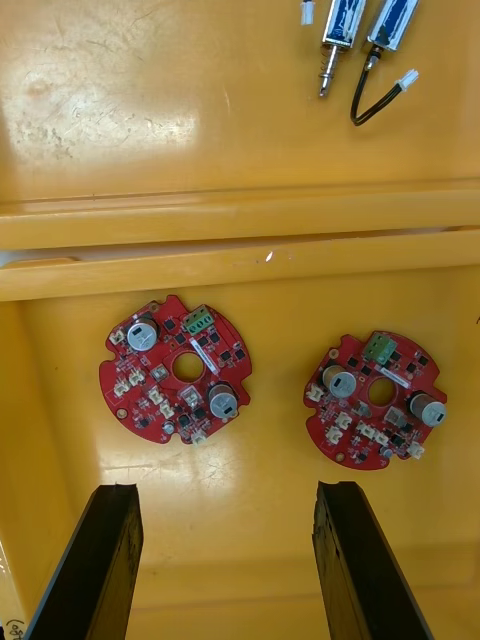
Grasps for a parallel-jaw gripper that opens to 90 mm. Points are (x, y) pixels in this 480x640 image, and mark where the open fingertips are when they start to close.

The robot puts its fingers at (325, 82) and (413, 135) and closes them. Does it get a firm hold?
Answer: Yes

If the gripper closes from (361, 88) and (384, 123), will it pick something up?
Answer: Yes

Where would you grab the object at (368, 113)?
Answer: [[353, 86], [388, 126]]

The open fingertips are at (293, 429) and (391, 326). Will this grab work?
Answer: Yes

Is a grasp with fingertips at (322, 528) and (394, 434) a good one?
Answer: No

